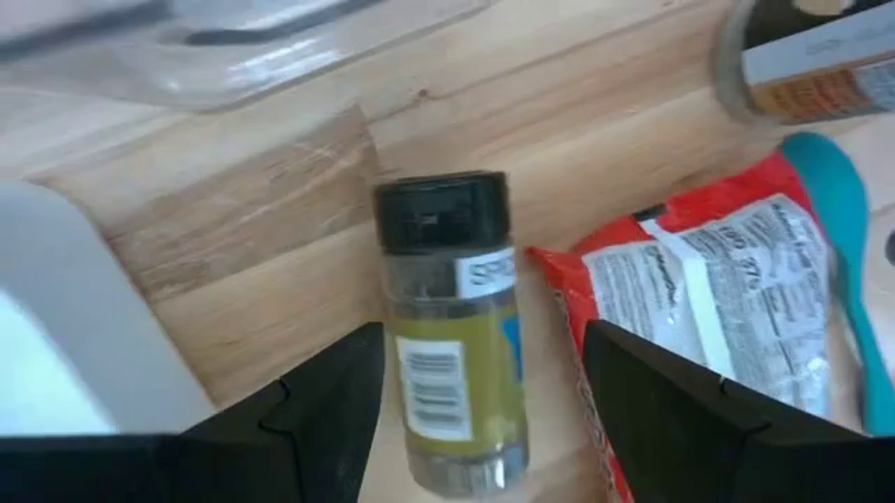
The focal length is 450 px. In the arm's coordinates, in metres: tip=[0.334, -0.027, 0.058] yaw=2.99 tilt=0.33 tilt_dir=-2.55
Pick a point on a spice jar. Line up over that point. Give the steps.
Spice jar: at (450, 336)
Where the gripper would land: (470, 315)
Gap right in the picture: about -0.006 m
Gap up in the picture: about -0.006 m
Picture right, in the arm's axes = (cos(yaw), sin(yaw)) = (cos(2.99), sin(2.99)) = (-0.989, 0.151)
Picture up, in the arm's axes = (-sin(yaw), cos(yaw)) = (-0.151, -0.989)
Move = gap right * picture right + gap up * picture up = -0.006 * (-0.989, 0.151) + (-0.006) * (-0.151, -0.989) = (0.007, 0.005) m
New position = tip + move = (0.334, -0.027) + (0.007, 0.005) = (0.341, -0.022) m
Distance to move = sqrt(0.007^2 + 0.005^2) = 0.009 m
Lined up already (within 0.02 m)? 0.009 < 0.02, so yes
